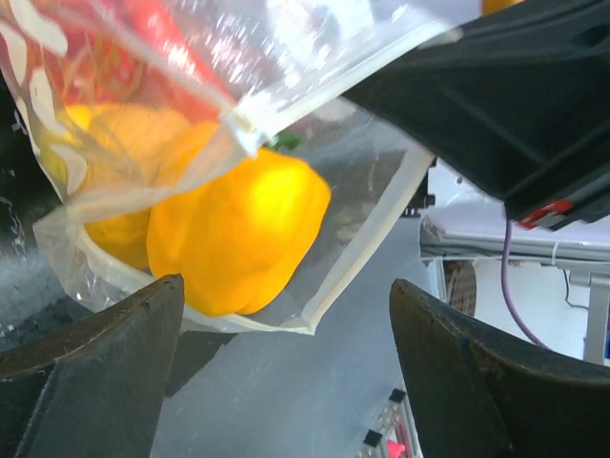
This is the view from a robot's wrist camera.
(1) From where the camera stands, is the spot at pixel column 604, row 195 or the spot at pixel column 271, row 322 closer? Return JSON.
Solution: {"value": "spot at pixel column 604, row 195"}
(2) Which is at less depth: the spot at pixel column 459, row 307 or the spot at pixel column 607, row 108? Return JSON.
Solution: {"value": "spot at pixel column 607, row 108"}
(3) If I'm looking through this camera, how far away is the spot at pixel column 426, row 440 in centimetres? Return JSON.
Solution: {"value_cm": 10.6}
(4) Does the spot at pixel column 495, row 435 fall at a range of less than 5.5 cm from the camera? Return JSON.
Solution: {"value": false}
(5) Can you tell how far the spot at pixel column 481, row 151 is from the camera in centimetres? Return JSON.
Solution: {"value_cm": 16.6}
(6) The spot at pixel column 459, row 307 from the spot at pixel column 604, row 195, distance in centimetres? Return JSON.
Solution: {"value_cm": 140.0}
